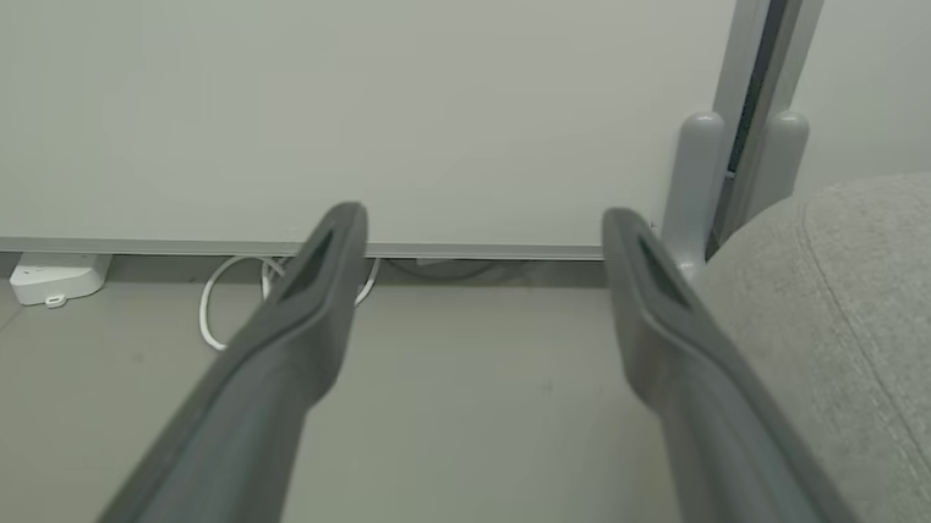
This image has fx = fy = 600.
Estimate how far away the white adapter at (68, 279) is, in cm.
64.4
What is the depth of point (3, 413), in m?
0.556
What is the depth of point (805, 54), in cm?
51.8
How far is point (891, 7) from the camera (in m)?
0.491
